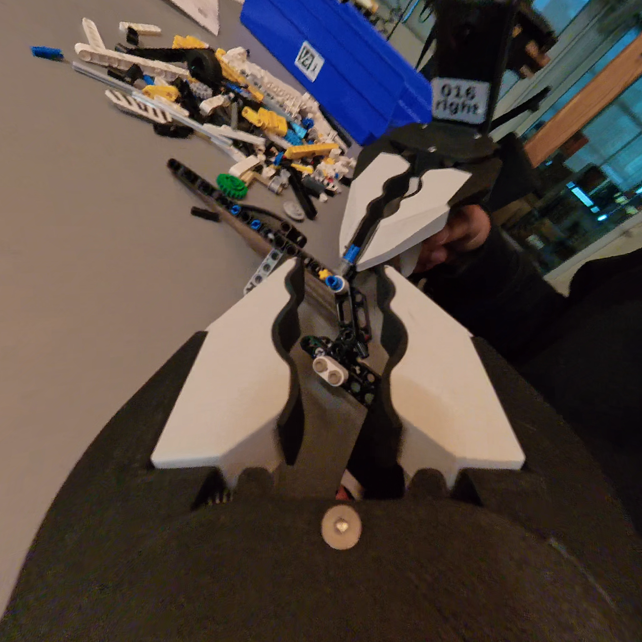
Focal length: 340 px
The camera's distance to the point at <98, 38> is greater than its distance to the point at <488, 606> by 20.6 centimeters.
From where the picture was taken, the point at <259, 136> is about 28.3 centimeters away.
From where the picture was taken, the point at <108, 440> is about 7.2 centimeters away.
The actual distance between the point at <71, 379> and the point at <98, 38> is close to 27.2 centimeters.
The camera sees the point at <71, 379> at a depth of 13.1 centimeters.
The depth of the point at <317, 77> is 45.2 centimeters.
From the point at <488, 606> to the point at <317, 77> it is 56.1 centimeters.
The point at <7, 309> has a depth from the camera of 13.2 centimeters.
